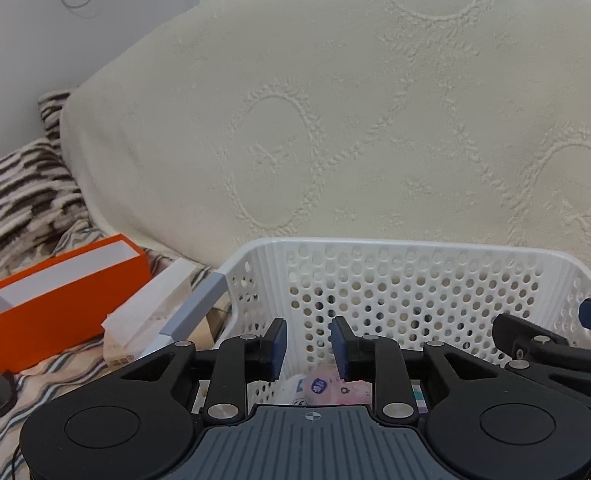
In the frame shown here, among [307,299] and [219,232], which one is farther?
[219,232]

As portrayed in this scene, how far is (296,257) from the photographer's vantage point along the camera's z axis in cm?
26.9

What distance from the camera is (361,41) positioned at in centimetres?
29.3

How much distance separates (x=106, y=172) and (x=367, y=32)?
68.4cm

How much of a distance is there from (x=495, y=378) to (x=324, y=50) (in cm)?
37.9

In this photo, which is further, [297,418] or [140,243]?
[140,243]

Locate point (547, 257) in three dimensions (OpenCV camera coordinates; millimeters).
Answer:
(221, 13, 191)

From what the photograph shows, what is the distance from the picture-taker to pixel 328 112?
0.337 m

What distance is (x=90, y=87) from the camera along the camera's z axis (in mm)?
640

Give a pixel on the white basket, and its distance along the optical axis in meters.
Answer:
(418, 250), 0.235 meters

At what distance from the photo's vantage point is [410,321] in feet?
0.848

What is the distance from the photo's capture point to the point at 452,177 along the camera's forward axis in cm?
28.5

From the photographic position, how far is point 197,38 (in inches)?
16.20

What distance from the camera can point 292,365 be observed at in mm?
310

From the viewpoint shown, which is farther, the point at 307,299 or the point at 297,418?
the point at 307,299

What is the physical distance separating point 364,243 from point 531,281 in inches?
6.35

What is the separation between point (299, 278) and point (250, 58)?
0.324m

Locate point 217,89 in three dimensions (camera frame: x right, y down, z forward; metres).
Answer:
(-0.124, -0.236, 0.414)
